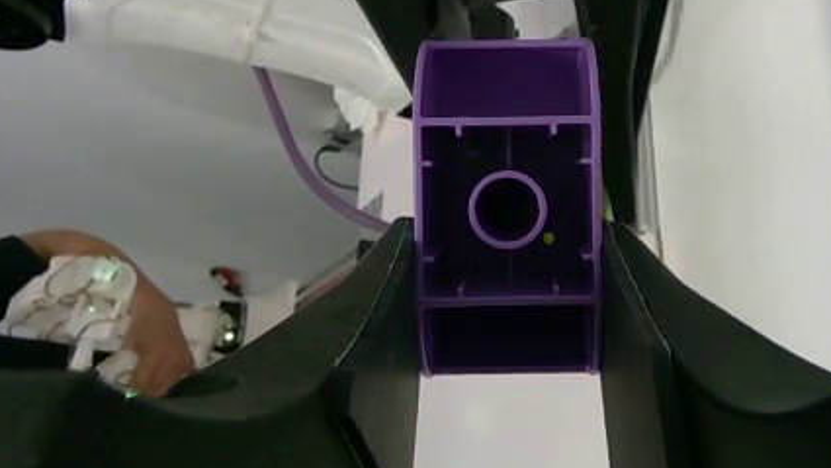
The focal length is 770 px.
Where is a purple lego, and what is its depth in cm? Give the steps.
Pixel: (505, 110)
Edges: (505, 42), (511, 371)
Span in the image = √((511 − 505)² + (371 − 42)²) = 329 px
Physical span ≈ 5.8 cm
Distance = focal length × physical span ÷ span in the image = 770 × 5.8 ÷ 329 = 13.6 cm
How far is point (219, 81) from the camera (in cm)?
134.5
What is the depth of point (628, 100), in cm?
18.9
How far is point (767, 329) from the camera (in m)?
0.41
